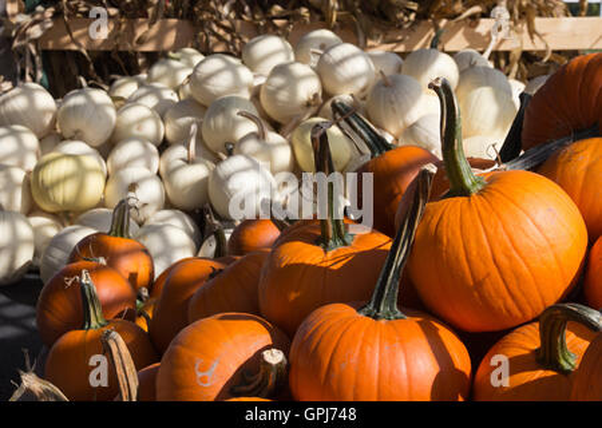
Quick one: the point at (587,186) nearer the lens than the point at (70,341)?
Yes
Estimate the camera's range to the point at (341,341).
Roughly 1.26 meters
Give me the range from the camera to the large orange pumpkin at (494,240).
Roughly 1.30 meters
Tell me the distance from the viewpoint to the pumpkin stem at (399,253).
Roughly 1.29 meters
